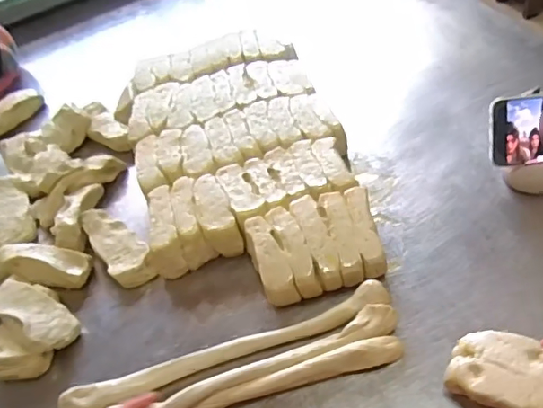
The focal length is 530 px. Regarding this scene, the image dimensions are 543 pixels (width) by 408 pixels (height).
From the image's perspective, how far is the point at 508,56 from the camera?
77.0 cm

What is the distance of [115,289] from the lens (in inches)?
23.78

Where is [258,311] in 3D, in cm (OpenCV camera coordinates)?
(-1.1, 11.2, 54.9)

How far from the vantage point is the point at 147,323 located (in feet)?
1.851

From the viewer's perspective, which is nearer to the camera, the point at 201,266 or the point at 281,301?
the point at 281,301

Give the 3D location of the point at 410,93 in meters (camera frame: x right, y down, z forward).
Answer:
(0.192, -0.149, 0.735)

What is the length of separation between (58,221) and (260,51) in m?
0.367

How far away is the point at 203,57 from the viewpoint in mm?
835

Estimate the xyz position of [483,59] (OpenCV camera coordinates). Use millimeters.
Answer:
(302, -203, 753)

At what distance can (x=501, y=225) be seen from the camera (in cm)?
55.5

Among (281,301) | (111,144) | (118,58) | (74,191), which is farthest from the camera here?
(118,58)

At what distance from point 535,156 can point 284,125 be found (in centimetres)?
29.8

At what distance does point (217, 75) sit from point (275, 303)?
1.269 ft

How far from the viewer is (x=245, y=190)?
0.611 metres

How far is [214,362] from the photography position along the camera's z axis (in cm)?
51.3

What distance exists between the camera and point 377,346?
0.462 meters

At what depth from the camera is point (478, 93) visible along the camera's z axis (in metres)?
0.711

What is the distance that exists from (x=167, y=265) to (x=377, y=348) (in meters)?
0.250

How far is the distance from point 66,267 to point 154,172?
144mm

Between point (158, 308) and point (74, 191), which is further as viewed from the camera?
point (74, 191)

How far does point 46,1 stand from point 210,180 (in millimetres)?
608

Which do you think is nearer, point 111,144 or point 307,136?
point 307,136

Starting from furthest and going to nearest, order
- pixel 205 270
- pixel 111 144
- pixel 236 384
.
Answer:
pixel 111 144 > pixel 205 270 > pixel 236 384
